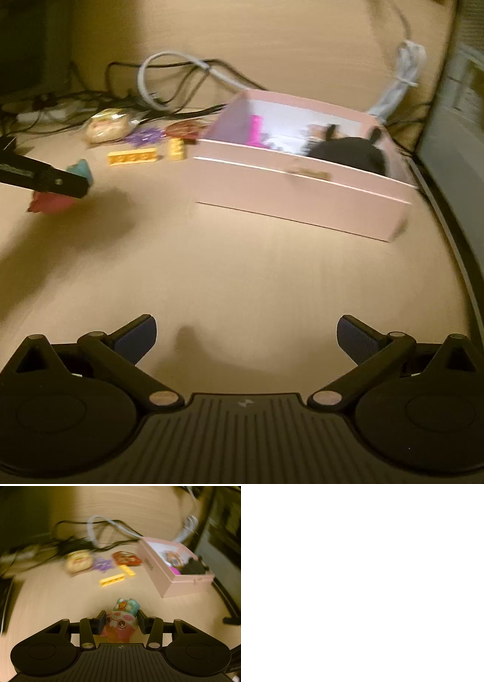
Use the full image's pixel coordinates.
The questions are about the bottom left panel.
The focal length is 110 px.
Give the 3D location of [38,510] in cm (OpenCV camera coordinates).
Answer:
(-17.2, -15.0, 14.5)

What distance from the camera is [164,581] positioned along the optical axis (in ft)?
0.798

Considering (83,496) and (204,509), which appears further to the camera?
(204,509)

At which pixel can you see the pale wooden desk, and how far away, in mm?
(52, 600), 196 mm

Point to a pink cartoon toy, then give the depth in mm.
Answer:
[120,625], 115 mm

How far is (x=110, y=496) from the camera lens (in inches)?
10.36

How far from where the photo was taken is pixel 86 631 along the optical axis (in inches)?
2.96

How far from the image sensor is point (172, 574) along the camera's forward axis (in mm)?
219

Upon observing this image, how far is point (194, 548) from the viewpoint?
0.440 meters

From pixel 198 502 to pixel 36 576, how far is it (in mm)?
669

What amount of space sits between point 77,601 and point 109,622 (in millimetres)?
115

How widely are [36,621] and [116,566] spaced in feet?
0.786

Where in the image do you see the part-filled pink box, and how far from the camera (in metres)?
(173, 578), 0.219 metres

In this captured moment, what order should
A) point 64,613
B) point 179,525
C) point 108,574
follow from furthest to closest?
point 179,525
point 108,574
point 64,613

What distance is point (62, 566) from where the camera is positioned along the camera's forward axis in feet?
0.888

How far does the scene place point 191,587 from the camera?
0.260 meters

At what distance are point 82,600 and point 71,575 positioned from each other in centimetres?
8.2

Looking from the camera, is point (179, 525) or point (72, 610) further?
point (179, 525)

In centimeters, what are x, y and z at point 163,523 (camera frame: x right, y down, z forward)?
(16.4, -23.7, 37.1)
